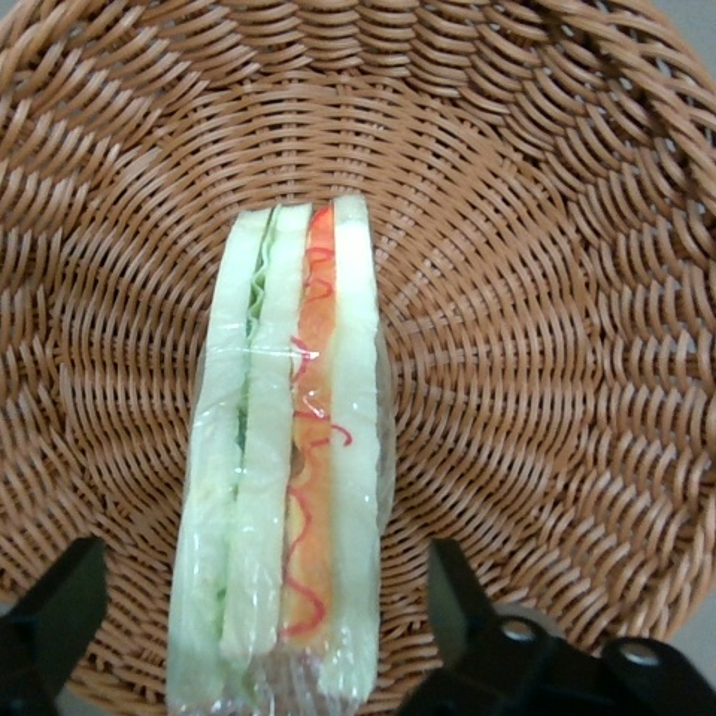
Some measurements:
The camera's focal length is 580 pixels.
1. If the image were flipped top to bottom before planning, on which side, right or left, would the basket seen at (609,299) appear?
right
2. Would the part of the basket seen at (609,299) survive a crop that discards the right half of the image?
no
